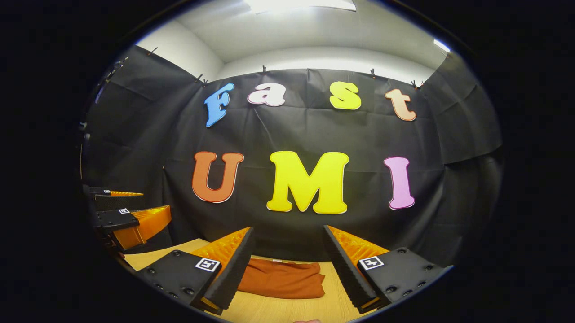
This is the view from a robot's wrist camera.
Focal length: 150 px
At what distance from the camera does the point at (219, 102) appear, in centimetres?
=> 75.8 cm
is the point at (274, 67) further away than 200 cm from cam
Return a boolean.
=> False
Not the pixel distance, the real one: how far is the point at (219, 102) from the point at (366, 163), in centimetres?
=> 93.1 cm
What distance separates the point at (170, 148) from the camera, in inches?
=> 26.2 in
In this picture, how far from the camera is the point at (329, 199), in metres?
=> 0.594 m
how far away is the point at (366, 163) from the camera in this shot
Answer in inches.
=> 24.3 in
